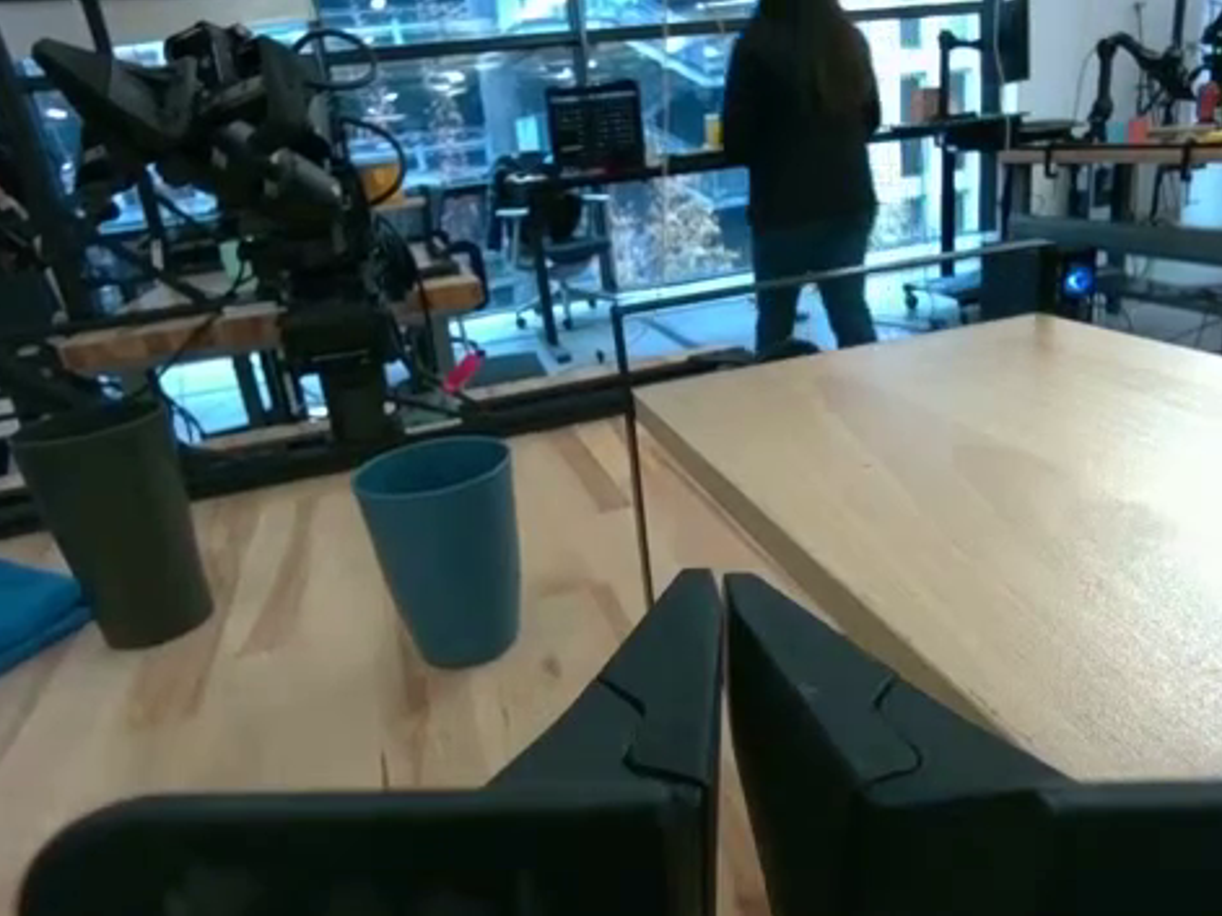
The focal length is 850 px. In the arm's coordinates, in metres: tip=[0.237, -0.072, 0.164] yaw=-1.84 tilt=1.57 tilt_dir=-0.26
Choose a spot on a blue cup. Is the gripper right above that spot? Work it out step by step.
Blue cup: pixel (468, 577)
Going straight down, the gripper lands at: (752, 817)
Error right in the picture ≈ -0.115 m
Error up in the picture ≈ 0.267 m
Picture right, in the arm's axes = (cos(yaw), sin(yaw)) = (cos(-1.84), sin(-1.84)) = (-0.266, -0.964)
Picture up, in the arm's axes = (-sin(yaw), cos(yaw)) = (0.964, -0.266)
Move = error right × picture right + error up × picture up = -0.115 × (-0.266, -0.964) + 0.267 × (0.964, -0.266) = (0.288, 0.040) m
Target = tip + move = (0.237, -0.072) + (0.288, 0.040) = (0.525, -0.032) m
Distance to move = √(0.288² + 0.040²) = 0.291 m
Lined up (within 0.02 m)? 0.291 ≥ 0.02, so no
